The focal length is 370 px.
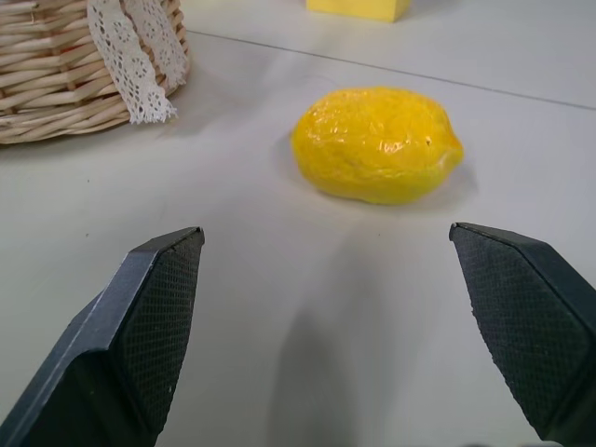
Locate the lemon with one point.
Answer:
(377, 143)

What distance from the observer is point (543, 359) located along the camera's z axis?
66 millimetres

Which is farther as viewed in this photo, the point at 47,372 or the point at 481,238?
the point at 481,238

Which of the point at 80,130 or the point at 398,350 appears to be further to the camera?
the point at 80,130

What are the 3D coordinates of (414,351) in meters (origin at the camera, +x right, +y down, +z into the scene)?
(0.042, 0.044, 0.127)

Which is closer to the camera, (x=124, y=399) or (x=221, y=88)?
(x=124, y=399)

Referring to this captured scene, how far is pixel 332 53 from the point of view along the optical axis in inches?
12.02

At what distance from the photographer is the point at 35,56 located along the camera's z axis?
0.180 m

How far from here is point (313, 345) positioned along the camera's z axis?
0.130m

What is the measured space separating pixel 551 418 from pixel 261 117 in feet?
0.695

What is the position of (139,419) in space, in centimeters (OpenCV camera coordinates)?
(-2.7, 3.5, 6.4)

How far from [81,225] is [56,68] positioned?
84mm

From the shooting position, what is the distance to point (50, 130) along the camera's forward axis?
202 mm

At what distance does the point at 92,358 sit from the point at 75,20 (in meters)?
0.188

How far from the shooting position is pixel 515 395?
0.074 m

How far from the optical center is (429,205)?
0.178m

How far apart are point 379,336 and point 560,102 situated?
22.3 centimetres

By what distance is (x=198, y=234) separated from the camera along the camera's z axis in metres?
0.100
